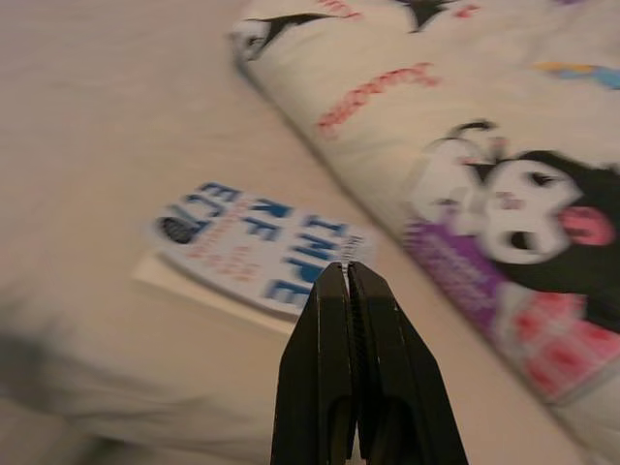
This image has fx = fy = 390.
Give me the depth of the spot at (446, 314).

36.0 centimetres.

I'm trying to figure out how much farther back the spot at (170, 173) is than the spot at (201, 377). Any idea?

13.1 centimetres.

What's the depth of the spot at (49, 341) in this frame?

33.0 centimetres.

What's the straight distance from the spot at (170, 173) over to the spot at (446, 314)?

33.1 centimetres.

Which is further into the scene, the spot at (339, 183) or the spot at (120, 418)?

The spot at (339, 183).

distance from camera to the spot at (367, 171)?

40.3 centimetres.

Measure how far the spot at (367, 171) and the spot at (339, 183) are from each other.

6.2 centimetres.

